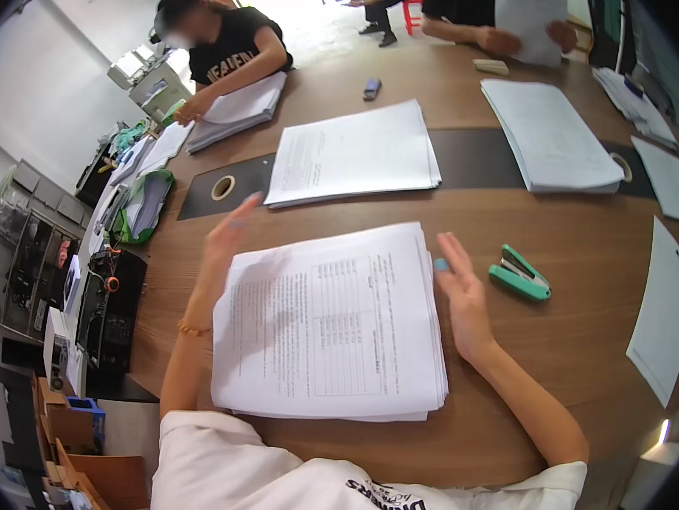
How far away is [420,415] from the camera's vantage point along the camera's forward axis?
0.806 ft

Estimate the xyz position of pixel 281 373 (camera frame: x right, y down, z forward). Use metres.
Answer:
(-0.070, 0.144, 0.293)

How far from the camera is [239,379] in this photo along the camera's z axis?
305 millimetres

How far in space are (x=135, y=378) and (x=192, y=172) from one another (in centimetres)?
58.8

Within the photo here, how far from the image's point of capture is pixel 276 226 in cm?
45.0

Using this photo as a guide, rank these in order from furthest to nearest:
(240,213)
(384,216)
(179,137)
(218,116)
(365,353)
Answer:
(179,137) → (218,116) → (384,216) → (240,213) → (365,353)

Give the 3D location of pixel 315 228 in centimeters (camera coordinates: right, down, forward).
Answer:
(-3.9, -4.3, 42.0)

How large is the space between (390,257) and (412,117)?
1.010ft

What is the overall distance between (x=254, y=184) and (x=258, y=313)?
0.318 m

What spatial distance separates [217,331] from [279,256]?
14.9cm

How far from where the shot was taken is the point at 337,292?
0.315 meters

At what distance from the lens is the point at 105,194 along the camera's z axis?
101.0cm

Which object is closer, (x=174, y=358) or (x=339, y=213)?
(x=174, y=358)

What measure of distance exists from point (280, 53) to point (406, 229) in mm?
679

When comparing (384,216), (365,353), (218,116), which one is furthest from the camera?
(218,116)

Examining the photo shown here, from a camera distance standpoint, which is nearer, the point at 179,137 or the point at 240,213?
the point at 240,213

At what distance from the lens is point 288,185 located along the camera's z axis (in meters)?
0.486

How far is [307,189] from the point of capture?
1.537 ft

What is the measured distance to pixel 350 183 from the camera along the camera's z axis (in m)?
0.437

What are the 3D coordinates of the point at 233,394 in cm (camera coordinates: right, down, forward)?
(-14.3, 19.0, 30.0)

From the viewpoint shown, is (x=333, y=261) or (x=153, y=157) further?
(x=153, y=157)

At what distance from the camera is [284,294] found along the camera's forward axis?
33.6 cm

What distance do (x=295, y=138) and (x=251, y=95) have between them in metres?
0.291
